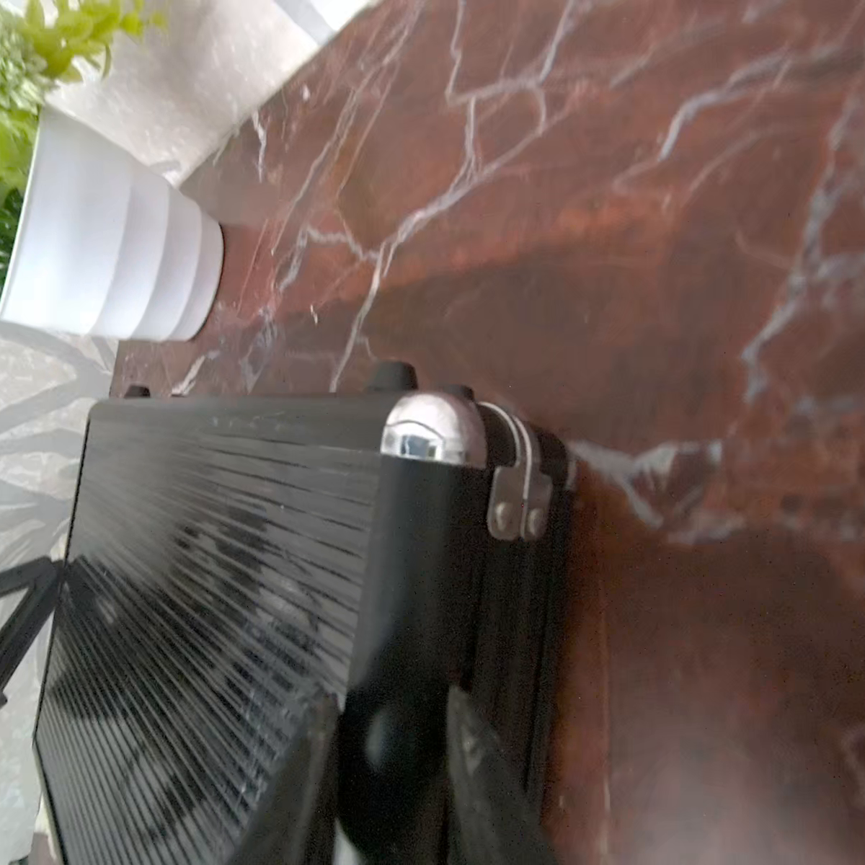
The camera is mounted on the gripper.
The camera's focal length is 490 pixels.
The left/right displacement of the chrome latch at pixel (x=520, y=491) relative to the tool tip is 2.8 cm to the right.
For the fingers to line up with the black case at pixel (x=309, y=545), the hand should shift 2.1 cm to the left.
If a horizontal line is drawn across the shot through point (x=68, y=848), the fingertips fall above it.
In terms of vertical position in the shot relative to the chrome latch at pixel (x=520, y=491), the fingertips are further down.
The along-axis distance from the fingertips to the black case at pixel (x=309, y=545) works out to 3.8 cm.
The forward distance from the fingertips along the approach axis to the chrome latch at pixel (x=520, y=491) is 2.5 cm.
